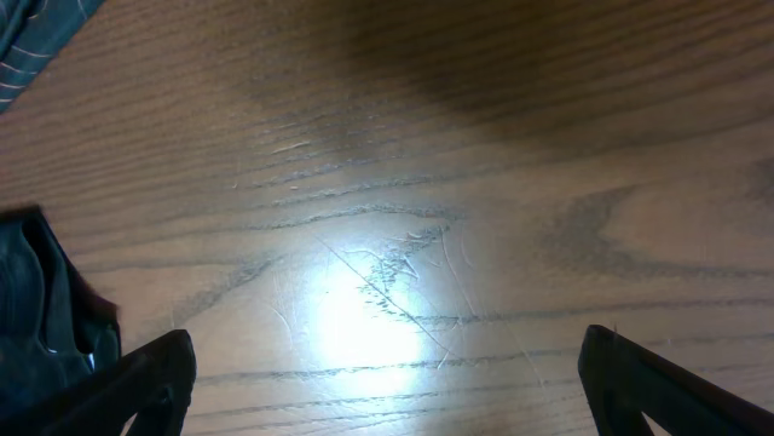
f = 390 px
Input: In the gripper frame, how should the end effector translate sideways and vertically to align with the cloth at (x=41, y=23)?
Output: Move the gripper 144 millimeters to the left and 77 millimeters up.
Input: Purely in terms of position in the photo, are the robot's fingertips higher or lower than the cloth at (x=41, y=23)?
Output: The robot's fingertips are lower in the photo.
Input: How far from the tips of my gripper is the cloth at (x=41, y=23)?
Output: Distance is 196 millimeters.
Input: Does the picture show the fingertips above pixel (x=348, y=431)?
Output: Yes.
